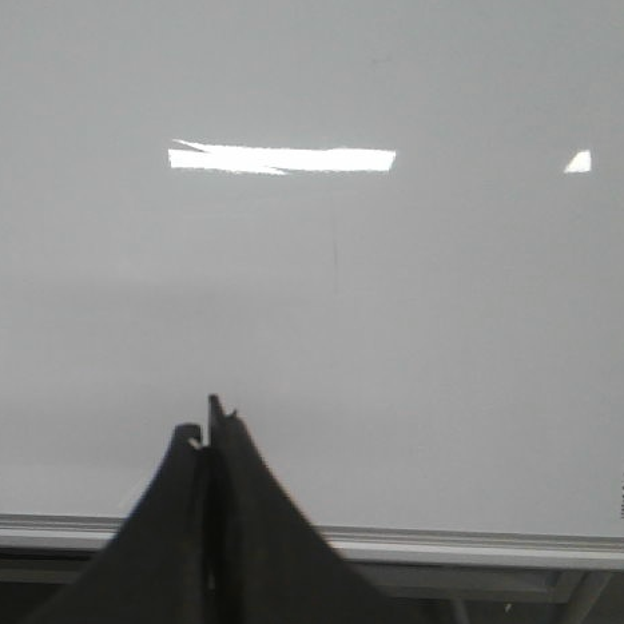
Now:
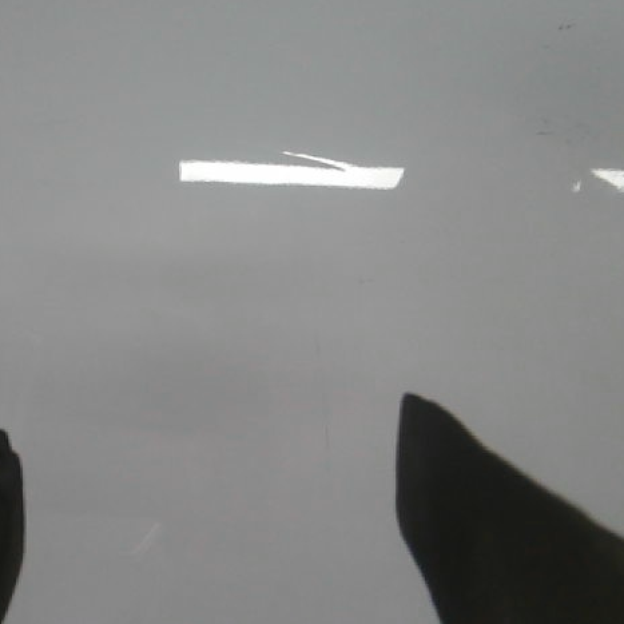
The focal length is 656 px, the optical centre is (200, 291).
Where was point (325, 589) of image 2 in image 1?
[334, 439]
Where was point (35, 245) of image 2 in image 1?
out of view
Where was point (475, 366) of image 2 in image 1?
[508, 165]
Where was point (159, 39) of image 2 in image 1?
out of view
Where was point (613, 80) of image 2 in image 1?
out of view
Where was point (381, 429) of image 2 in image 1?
[398, 244]
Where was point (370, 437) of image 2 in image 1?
[386, 254]
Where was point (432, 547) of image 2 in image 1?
on the gripper
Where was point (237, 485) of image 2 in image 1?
[230, 316]
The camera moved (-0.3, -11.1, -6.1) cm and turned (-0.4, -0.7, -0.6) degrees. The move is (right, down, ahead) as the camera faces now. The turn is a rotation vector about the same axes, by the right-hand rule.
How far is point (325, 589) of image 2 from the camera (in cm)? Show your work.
Match in image 1: (334, 439)
Lens distortion: small
Corrected for the turn = (334, 439) rotated by (0.4, 0.7, 0.6) degrees = (341, 436)
Shift in y = 436 - 589 = -153 px
Pixels from centre = 436 - 291 = 145 px
Depth = (focal length × move down - pixels from centre × move ahead) / shift = (656 × (-11.1) - 145 × (-6.1)) / (-153) = (-7281.6 - (-884.5)) / (-153) = -6397.1 / (-153) = 41.8 cm
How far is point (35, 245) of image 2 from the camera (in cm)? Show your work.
Match in image 1: out of view, so can't triangulate
Estimated depth ≈ 40.3 cm
